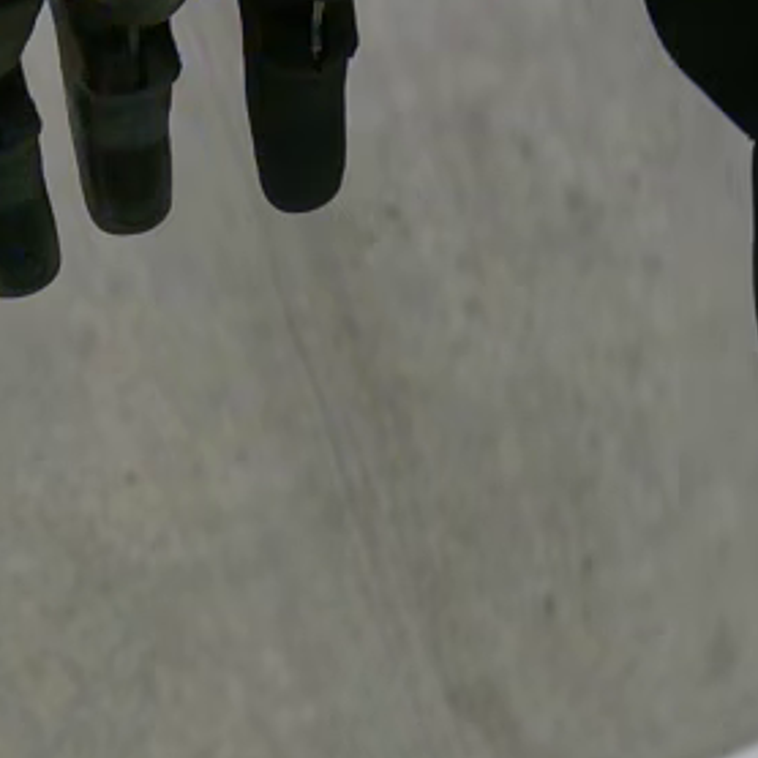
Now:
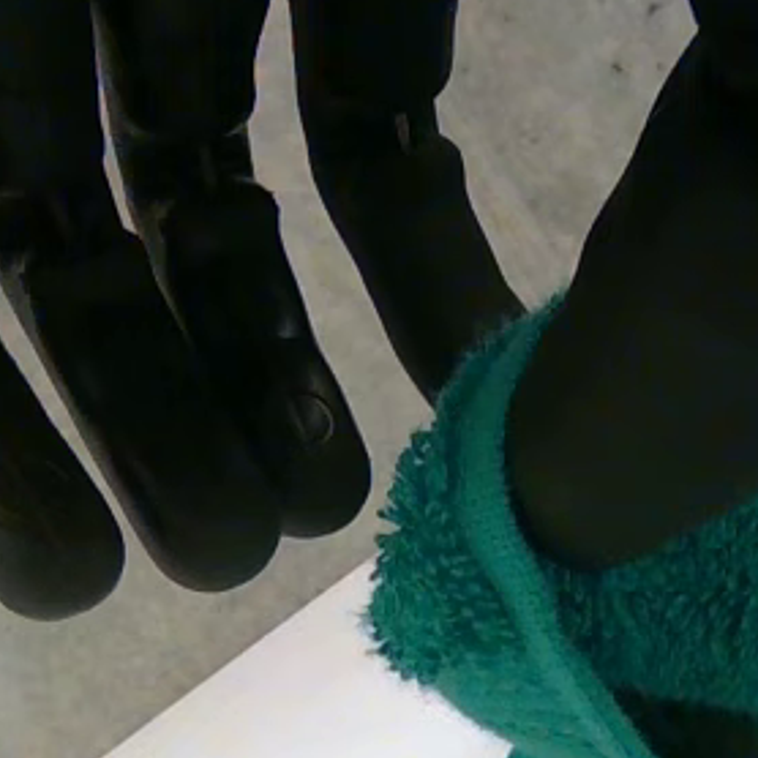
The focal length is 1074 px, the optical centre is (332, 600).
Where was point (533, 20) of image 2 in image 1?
[487, 547]
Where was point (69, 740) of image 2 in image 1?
out of view
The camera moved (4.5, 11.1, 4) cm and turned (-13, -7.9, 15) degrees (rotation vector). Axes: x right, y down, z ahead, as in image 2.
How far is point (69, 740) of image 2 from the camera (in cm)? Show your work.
In image 1: out of view, so can't triangulate
Estimated depth ≈ 67.1 cm
